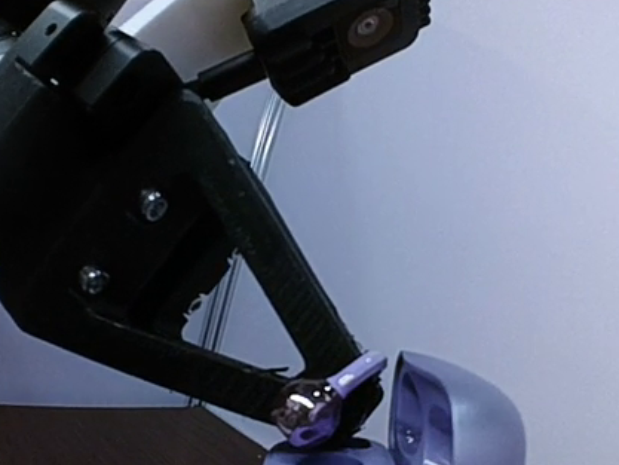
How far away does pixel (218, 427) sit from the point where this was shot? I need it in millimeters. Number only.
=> 831
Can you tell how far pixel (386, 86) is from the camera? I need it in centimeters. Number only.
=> 83.0
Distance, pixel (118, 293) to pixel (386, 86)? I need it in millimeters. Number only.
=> 789
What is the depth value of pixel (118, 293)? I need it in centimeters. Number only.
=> 10.7
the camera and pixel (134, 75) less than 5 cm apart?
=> No.
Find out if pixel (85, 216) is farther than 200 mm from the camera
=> No.
